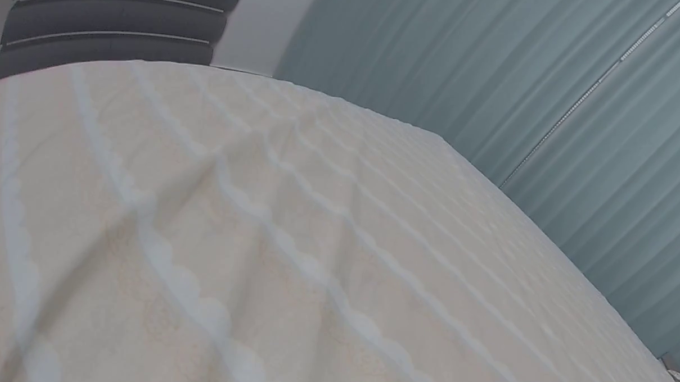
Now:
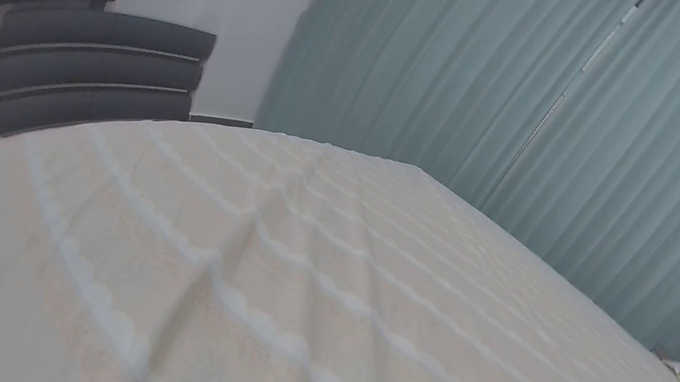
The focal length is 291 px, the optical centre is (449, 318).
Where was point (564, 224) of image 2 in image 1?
[586, 215]
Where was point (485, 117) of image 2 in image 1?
[516, 92]
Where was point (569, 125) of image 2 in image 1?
[604, 112]
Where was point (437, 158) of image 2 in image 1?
[461, 130]
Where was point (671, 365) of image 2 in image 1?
[677, 378]
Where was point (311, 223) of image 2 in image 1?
[289, 172]
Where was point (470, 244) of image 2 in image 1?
[481, 220]
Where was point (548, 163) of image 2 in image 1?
[577, 149]
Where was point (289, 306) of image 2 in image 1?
[223, 265]
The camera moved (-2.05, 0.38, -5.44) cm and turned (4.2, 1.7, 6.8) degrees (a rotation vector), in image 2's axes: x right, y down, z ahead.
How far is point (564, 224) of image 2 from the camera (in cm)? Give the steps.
Same point in image 1: (586, 215)
Lens distortion: too large to triangulate
Depth ≈ 138.4 cm
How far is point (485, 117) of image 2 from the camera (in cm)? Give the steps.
Same point in image 1: (516, 92)
Lens distortion: too large to triangulate
Depth ≈ 126.8 cm
